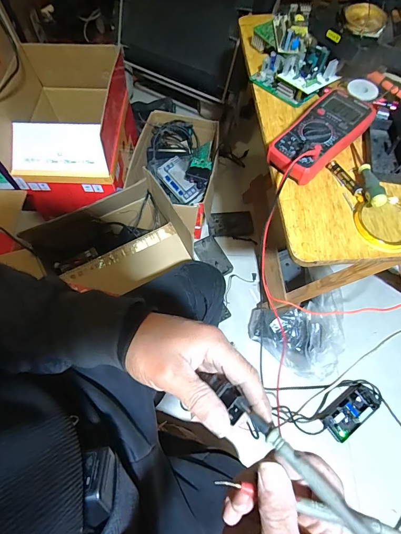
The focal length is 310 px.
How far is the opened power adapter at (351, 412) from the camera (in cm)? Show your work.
Edges: (328, 431), (373, 386)
Actual size ≈ 17.4 cm
Size in the image = √((373 − 328)² + (431 − 386)²) = 64 px
Distance from the camera = focal length × actual size ÷ size in the image = 310 × 17.4 ÷ 64 = 84.3 cm
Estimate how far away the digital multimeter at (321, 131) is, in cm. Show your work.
Edges: (280, 172), (360, 100)
Actual size ≈ 17.9 cm
Size in the image = √((360 − 280)² + (172 − 100)²) = 108 px
Distance from the camera = focal length × actual size ÷ size in the image = 310 × 17.9 ÷ 108 = 51.4 cm
